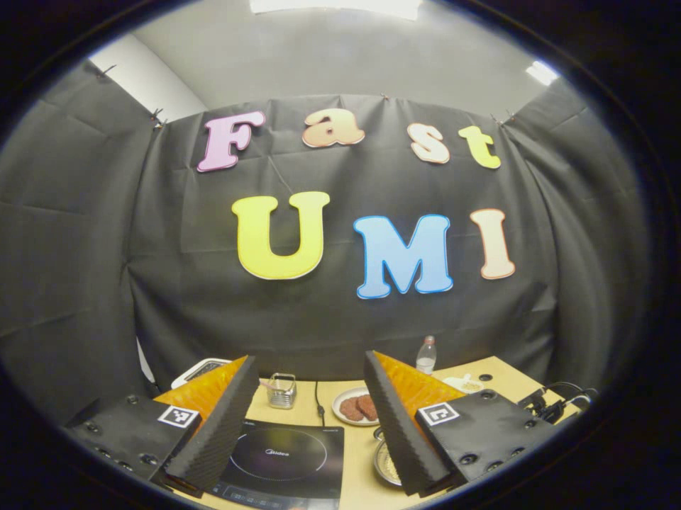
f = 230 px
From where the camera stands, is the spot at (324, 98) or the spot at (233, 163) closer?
The spot at (233, 163).
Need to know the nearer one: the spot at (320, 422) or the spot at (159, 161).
The spot at (320, 422).
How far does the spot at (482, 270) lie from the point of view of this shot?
31.8 in.
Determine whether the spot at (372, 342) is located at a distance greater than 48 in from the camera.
No.
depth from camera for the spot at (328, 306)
30.2 in.
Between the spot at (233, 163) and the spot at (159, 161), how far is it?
16.6 in.
